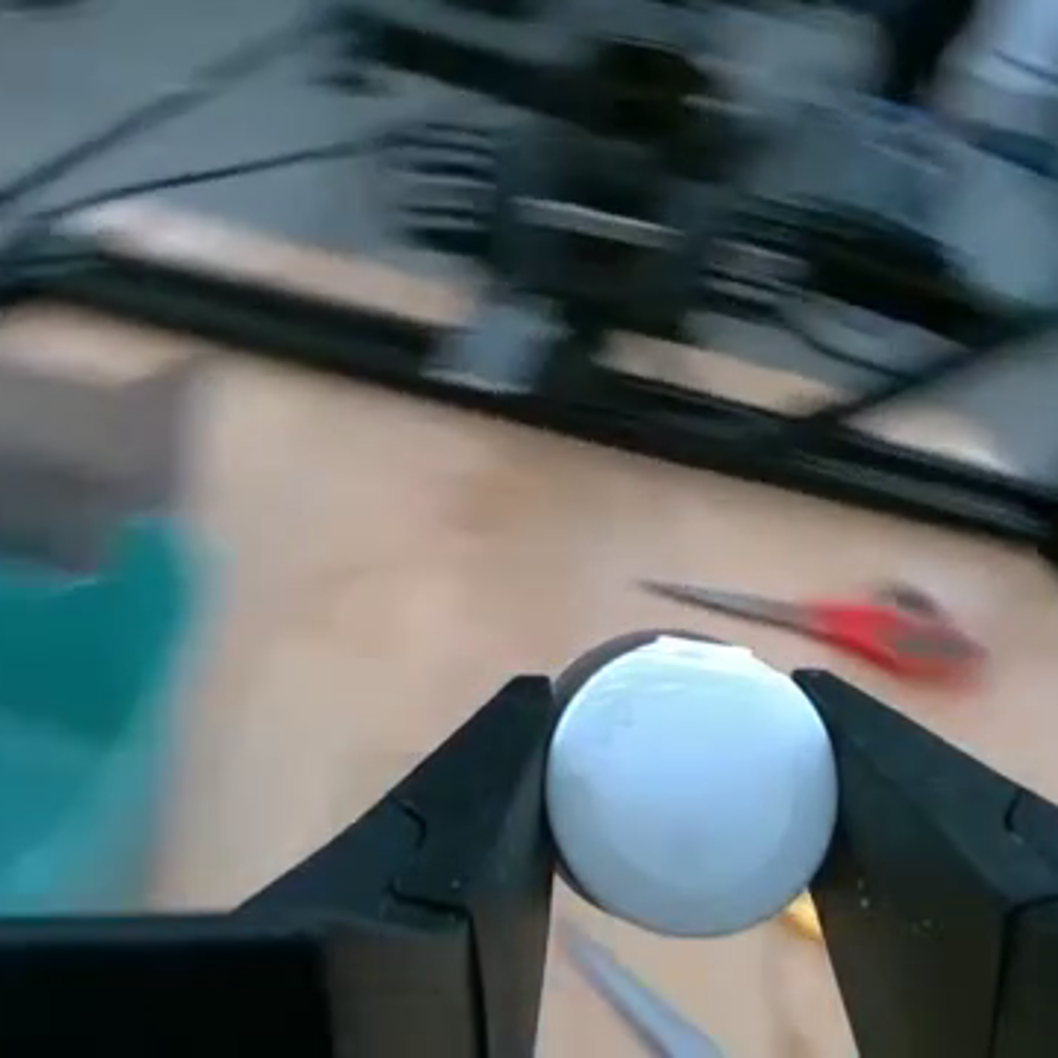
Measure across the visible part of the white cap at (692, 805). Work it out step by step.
Real size ≈ 2.7 cm
Opposite edges: (692, 642), (692, 936)
Size in pixels = 936 − 642 = 294 px
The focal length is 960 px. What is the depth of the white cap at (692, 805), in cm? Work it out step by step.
Distance = focal length × real size / size in pixels = 960 × 2.7 / 294 = 8.8 cm
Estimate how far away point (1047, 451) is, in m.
0.679
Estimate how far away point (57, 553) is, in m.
0.351
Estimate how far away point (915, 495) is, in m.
0.654
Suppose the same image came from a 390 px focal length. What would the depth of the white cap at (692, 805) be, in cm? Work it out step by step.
Distance = focal length × real size / size in pixels = 390 × 2.7 / 294 = 3.6 cm
